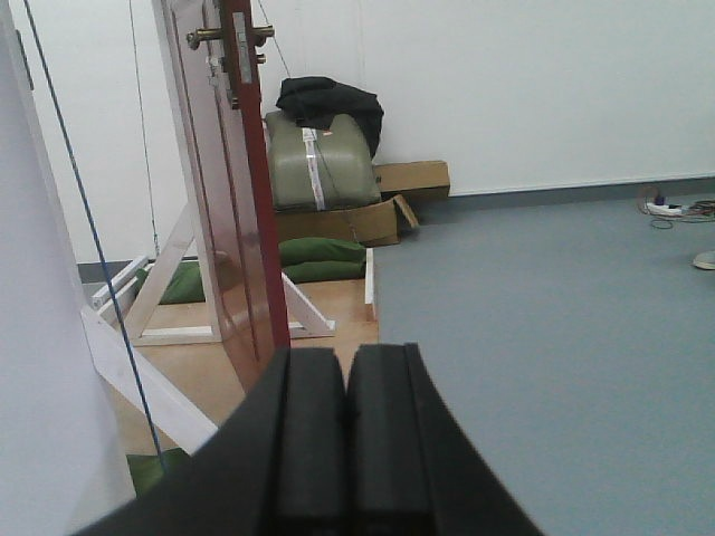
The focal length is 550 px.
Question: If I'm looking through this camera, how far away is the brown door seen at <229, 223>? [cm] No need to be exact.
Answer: 144 centimeters

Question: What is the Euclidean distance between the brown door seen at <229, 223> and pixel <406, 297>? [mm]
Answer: 1151 millimeters

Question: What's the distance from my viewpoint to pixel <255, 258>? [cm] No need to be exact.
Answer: 122 centimeters

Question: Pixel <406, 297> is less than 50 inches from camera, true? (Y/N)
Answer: N

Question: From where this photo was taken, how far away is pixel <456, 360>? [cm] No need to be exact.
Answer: 190 centimeters

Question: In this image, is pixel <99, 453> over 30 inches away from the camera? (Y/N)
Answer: Y

